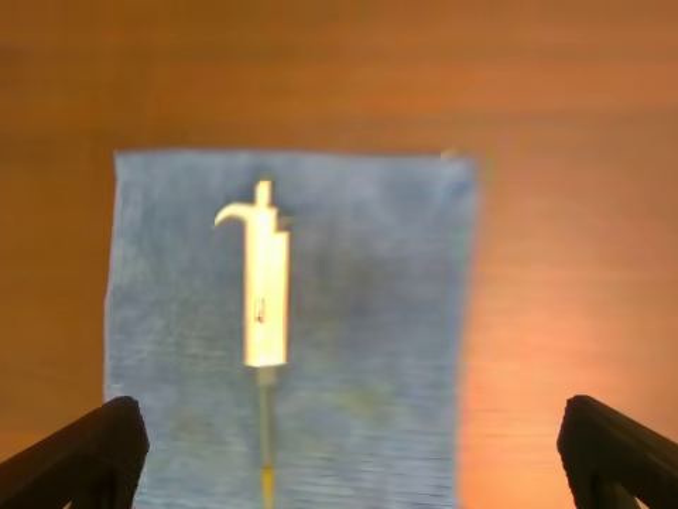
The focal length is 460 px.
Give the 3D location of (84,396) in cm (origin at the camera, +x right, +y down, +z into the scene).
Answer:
(-21.7, 12.1, 38.8)

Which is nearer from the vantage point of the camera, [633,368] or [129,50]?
[633,368]

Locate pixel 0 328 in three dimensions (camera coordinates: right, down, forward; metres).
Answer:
(-0.295, 0.065, 0.396)

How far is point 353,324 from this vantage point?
36.4cm

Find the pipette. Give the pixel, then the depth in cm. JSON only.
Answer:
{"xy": [266, 290], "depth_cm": 34.7}

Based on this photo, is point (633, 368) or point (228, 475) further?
point (228, 475)

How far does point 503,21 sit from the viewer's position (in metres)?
0.36

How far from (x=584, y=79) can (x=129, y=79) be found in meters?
0.37

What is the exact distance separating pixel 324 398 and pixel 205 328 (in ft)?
0.37

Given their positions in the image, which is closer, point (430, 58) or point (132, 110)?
point (430, 58)

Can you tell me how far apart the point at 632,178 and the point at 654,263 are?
67mm

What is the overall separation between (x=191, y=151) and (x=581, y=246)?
31.8 cm

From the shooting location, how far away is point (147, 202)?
38.0 centimetres

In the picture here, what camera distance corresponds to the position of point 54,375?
0.39 metres

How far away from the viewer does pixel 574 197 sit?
35.1 centimetres

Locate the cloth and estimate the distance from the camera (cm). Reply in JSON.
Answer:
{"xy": [379, 283], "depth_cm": 36.2}

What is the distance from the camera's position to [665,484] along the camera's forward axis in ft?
0.20

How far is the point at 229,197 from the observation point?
0.37m

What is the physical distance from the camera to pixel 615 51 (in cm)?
34.8
